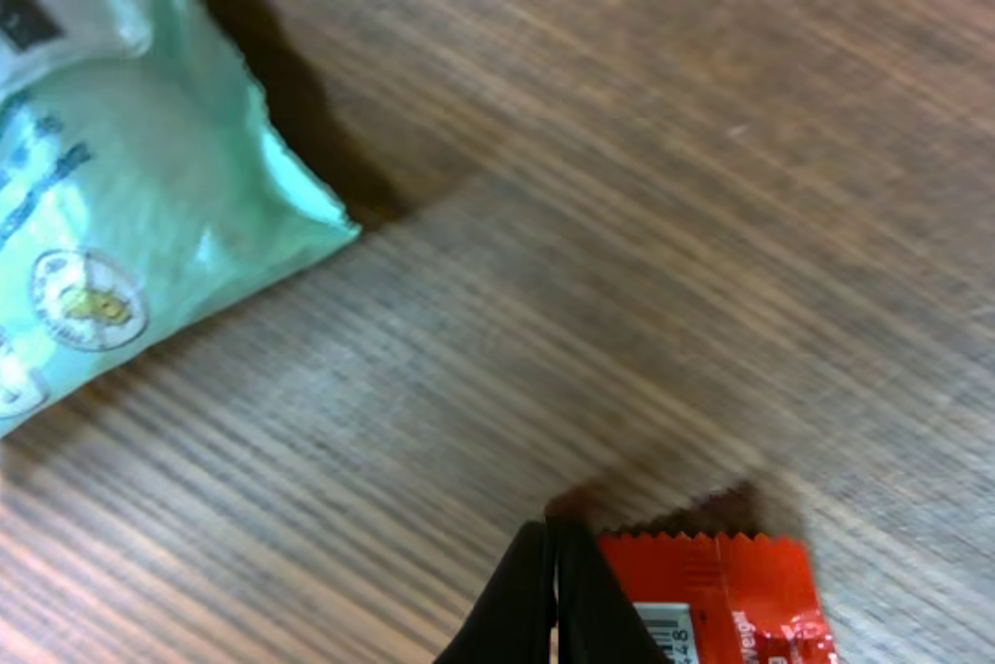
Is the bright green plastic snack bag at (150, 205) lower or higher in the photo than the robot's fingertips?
Higher.

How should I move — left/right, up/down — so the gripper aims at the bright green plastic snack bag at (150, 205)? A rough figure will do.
Left by 0.04 m, then up by 0.06 m.

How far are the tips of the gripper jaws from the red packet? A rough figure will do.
0.03 m.

